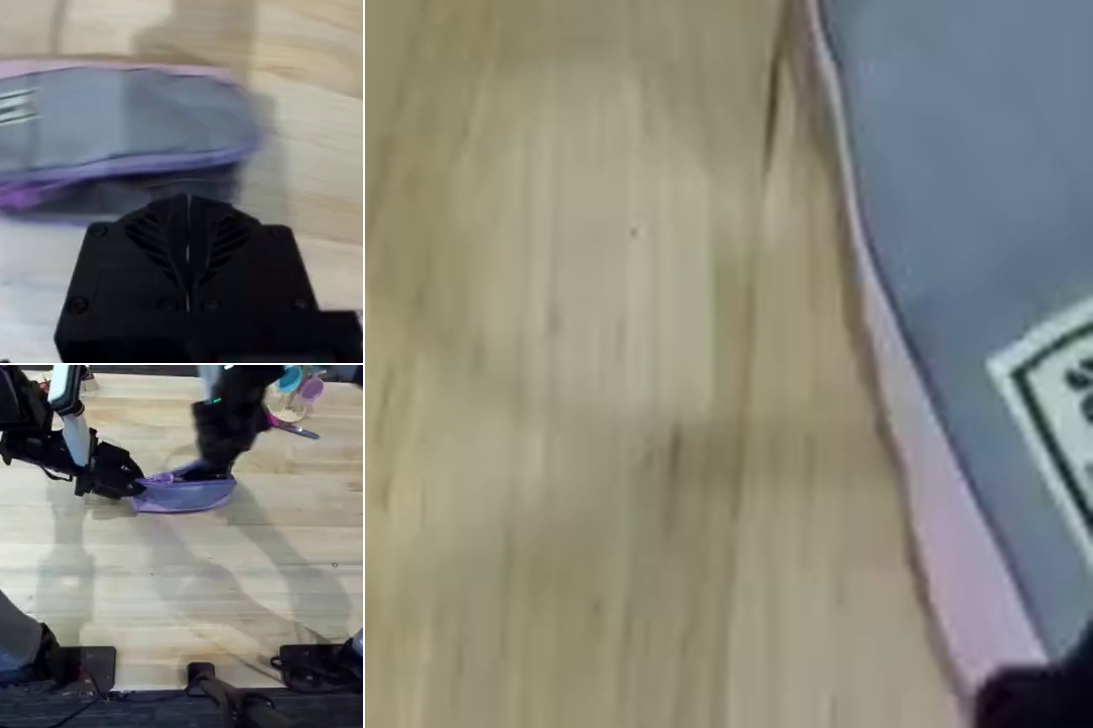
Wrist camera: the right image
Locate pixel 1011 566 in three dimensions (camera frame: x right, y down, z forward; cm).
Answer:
(3.7, 2.7, 22.0)

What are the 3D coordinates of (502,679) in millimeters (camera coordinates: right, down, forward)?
(-34, 49, 265)

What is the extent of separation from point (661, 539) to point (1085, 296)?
0.088 metres

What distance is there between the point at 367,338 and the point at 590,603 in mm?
63

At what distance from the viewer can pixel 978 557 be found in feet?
0.736

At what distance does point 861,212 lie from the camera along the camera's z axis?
0.237m

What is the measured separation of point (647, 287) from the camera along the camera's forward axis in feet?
0.964

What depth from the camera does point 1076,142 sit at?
0.217 m

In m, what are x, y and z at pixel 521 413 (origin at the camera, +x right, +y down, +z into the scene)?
(-0.033, 0.008, 0.285)

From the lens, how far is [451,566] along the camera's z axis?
0.275m

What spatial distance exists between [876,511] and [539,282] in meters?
0.071

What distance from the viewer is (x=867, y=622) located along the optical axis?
0.858 ft

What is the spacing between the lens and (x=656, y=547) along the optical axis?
0.272 meters

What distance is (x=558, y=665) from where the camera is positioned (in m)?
0.265

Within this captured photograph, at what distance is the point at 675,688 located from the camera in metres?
0.261

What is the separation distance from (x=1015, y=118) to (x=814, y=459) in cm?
7.5
